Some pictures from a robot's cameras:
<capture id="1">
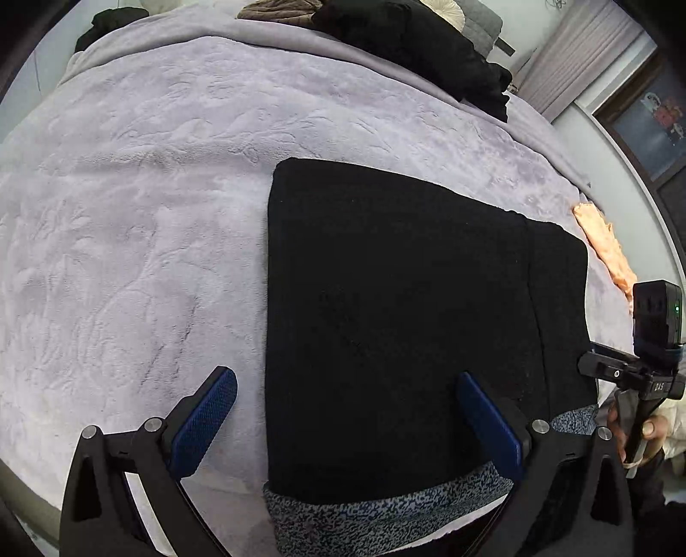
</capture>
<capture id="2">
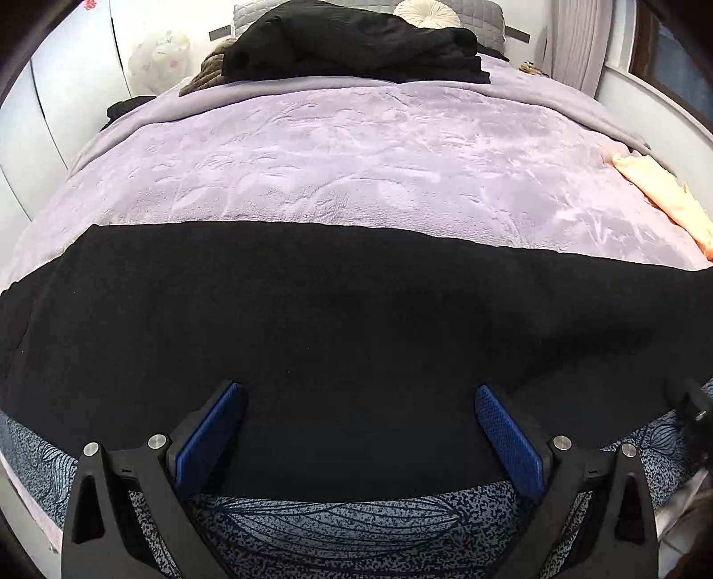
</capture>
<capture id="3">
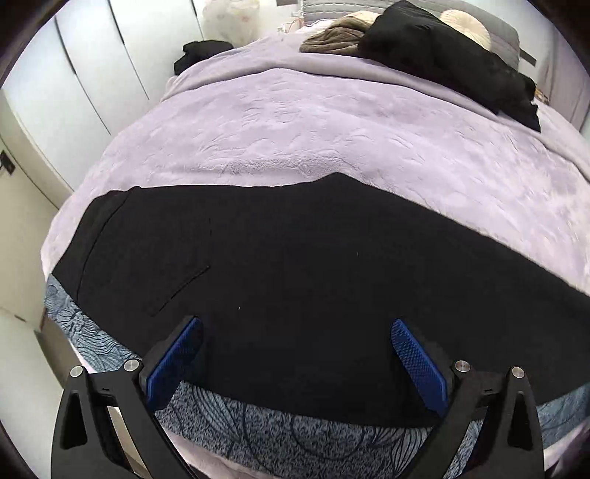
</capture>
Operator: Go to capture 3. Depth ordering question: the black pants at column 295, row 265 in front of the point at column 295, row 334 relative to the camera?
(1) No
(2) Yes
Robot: (1)
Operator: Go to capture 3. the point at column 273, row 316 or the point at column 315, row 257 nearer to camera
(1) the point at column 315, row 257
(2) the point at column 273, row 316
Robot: (2)
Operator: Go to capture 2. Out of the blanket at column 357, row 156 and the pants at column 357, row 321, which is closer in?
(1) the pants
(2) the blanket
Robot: (1)
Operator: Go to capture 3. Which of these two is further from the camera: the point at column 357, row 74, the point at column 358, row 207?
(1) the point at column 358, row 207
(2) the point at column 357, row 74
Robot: (2)
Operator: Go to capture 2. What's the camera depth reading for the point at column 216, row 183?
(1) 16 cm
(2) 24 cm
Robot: (1)
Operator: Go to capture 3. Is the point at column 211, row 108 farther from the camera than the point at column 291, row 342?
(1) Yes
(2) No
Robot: (1)
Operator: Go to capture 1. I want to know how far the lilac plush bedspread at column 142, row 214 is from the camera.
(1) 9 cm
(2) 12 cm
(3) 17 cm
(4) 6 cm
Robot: (2)
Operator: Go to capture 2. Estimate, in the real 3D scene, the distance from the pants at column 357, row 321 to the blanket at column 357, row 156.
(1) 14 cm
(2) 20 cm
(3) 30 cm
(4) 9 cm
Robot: (1)
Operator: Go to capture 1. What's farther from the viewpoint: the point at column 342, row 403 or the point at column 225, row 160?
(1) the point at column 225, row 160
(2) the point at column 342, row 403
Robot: (1)
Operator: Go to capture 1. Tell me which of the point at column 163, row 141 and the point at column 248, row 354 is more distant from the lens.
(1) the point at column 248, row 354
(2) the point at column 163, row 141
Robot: (2)
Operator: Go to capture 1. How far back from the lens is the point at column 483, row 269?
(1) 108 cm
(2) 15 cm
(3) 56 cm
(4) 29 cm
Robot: (2)
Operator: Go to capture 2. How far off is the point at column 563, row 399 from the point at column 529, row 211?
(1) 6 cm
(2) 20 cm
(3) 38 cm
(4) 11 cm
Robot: (4)
